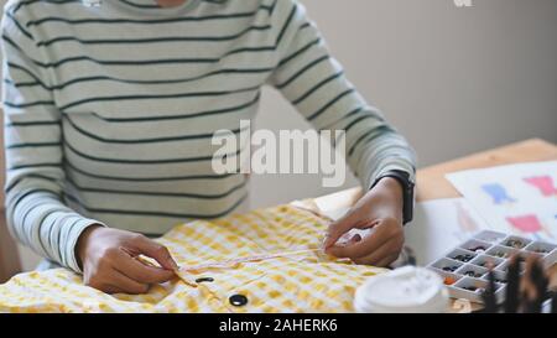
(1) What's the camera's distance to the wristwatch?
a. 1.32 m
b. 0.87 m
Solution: a. 1.32 m
